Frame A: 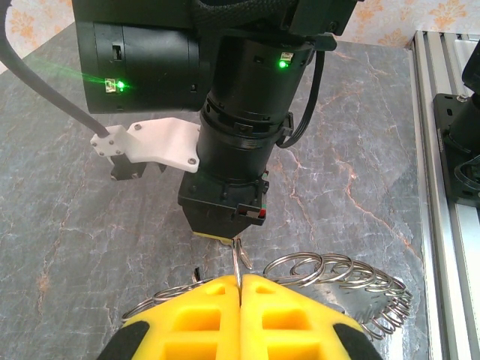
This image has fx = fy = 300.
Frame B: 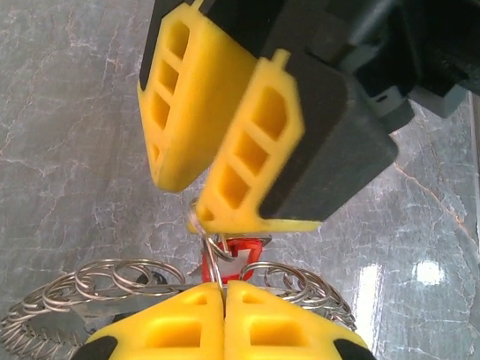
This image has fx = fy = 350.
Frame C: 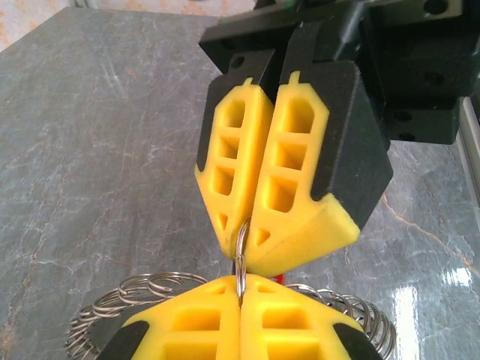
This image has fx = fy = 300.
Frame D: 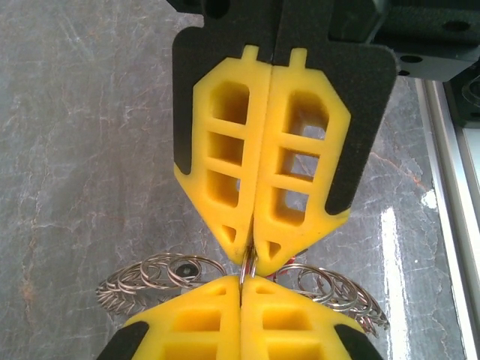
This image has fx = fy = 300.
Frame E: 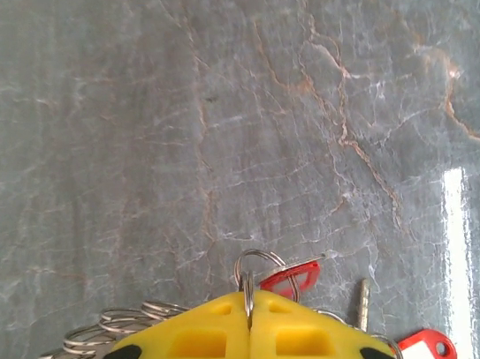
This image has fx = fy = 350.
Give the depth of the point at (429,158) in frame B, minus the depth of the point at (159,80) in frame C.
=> -10.6 cm
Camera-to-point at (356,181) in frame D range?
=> 7.3 cm
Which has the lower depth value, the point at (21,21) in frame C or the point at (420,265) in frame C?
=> the point at (420,265) in frame C
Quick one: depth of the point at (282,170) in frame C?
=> 9.0 cm
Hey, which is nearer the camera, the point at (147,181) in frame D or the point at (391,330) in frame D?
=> the point at (391,330) in frame D
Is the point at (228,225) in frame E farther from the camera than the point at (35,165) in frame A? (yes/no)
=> no
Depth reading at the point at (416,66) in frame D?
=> 10.0 cm
